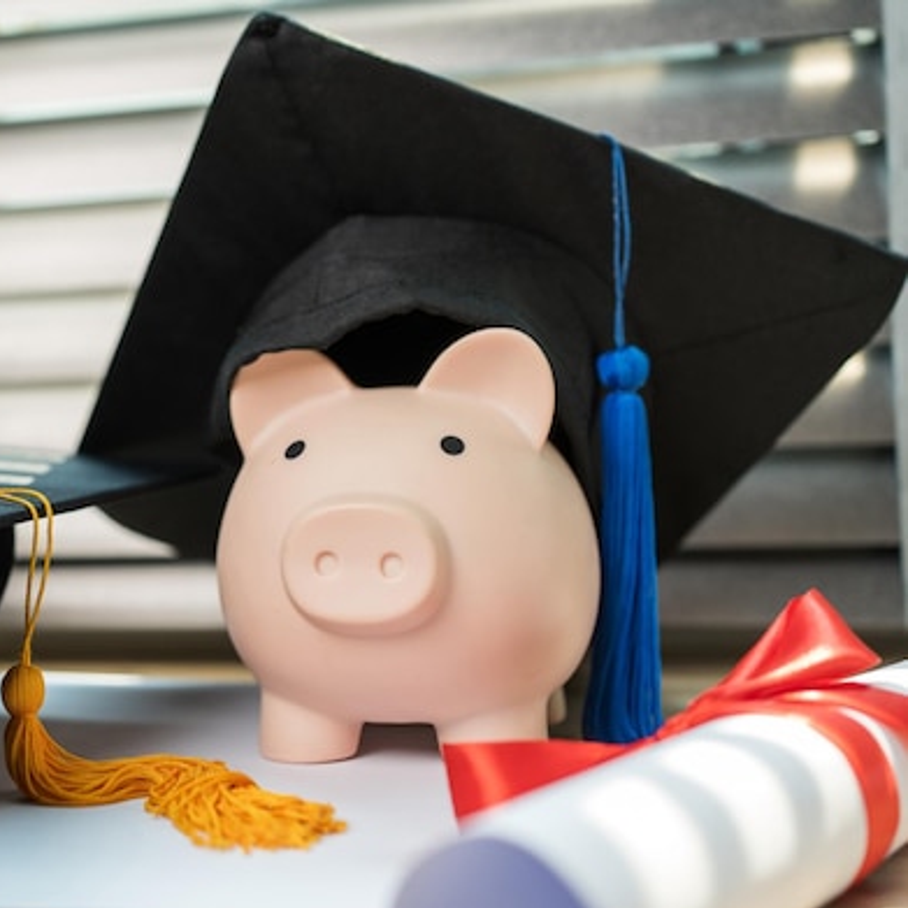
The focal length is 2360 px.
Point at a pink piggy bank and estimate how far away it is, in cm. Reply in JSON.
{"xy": [407, 546], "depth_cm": 71.1}
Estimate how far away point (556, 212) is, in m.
0.78
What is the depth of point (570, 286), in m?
0.79
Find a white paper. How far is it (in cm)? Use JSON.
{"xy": [159, 865], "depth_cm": 66.2}
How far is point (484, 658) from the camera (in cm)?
72.4
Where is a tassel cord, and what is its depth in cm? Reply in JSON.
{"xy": [625, 521], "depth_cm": 76.6}
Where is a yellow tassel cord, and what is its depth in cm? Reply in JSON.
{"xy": [131, 779], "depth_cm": 73.9}
